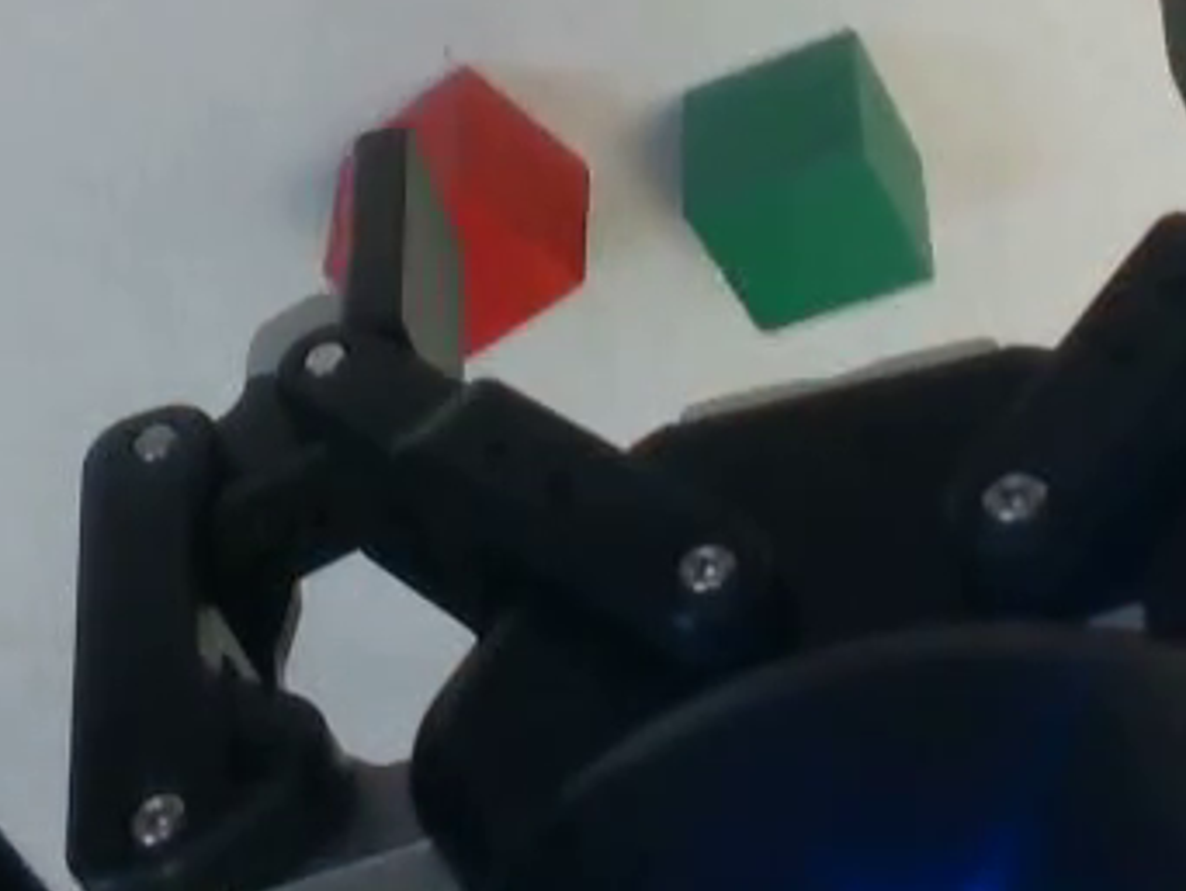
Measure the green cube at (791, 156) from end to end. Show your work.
True size ≈ 6.5 cm
Opposite edges: (757, 68), (848, 304)
Apparent size = sqrt((848 - 757)^2 + (304 - 68)^2) = 253 px
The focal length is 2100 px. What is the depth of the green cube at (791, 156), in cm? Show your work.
Distance from the camera = focal length * true size / apparent size = 2100 * 6.5 / 253 = 54.0 cm
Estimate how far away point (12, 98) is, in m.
0.573
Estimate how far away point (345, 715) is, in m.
0.778
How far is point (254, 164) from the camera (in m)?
0.585
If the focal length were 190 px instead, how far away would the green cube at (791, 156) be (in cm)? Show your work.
Distance from the camera = focal length * true size / apparent size = 190 * 6.5 / 253 = 4.9 cm
